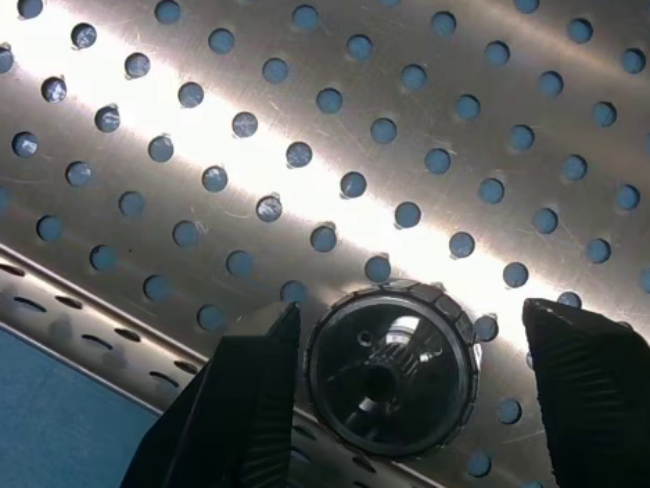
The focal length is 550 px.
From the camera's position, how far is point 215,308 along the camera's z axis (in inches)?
5.61

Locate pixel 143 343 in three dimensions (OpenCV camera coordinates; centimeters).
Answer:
(-4.5, 2.5, 13.8)

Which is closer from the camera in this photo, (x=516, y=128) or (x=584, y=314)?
(x=584, y=314)

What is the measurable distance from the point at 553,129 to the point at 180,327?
0.111 m

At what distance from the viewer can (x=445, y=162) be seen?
14.4 cm

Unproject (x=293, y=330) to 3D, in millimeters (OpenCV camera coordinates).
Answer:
(-6, 18, 113)

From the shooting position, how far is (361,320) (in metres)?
0.127

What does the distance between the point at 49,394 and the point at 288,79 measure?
0.334ft

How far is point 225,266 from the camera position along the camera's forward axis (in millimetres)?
143

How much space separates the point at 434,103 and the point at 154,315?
92 millimetres

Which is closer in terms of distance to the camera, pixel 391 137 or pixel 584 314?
pixel 584 314

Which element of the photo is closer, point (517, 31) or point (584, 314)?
point (584, 314)

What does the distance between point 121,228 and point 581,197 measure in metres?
0.121

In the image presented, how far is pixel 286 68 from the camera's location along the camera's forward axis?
0.478ft

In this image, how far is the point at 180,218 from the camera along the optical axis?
14.4cm

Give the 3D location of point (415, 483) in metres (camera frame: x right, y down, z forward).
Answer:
(0.023, 0.060, 0.135)

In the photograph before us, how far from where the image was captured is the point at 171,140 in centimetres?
14.6

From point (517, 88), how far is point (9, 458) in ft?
0.535

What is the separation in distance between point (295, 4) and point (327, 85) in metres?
0.023

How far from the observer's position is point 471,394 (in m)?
0.132

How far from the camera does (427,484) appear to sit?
0.446ft
